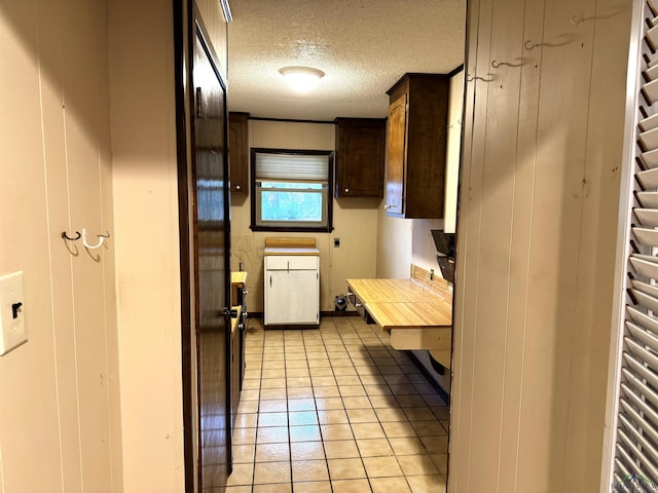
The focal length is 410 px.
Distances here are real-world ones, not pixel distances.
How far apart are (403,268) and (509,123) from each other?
10.3 ft

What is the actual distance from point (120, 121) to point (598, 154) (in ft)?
3.93

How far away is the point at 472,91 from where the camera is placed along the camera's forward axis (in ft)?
4.57

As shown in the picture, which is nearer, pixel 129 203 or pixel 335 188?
pixel 129 203

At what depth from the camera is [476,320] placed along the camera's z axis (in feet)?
4.36

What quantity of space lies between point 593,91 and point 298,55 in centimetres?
237

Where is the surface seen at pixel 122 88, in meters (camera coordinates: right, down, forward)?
(-0.59, -0.45, 1.16)

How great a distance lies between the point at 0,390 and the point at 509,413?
1.13m

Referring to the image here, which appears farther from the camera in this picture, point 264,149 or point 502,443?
point 264,149

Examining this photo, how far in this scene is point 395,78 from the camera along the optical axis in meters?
3.24

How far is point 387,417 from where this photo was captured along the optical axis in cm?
290

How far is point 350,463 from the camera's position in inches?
93.5

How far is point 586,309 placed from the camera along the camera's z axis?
84 centimetres

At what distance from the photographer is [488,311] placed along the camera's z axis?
4.08 ft

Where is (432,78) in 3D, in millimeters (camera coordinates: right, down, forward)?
(788, -1282, 3105)

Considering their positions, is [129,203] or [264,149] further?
[264,149]

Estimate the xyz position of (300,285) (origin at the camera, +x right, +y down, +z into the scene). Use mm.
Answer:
(-331, 452, 4770)

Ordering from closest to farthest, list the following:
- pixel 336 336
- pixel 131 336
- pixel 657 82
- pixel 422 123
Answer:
1. pixel 657 82
2. pixel 131 336
3. pixel 422 123
4. pixel 336 336

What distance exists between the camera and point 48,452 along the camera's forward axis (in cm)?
81

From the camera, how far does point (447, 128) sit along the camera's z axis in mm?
3152

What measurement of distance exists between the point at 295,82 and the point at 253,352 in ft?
8.46

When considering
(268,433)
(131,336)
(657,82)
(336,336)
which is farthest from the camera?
(336,336)

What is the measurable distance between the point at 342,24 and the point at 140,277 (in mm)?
1855
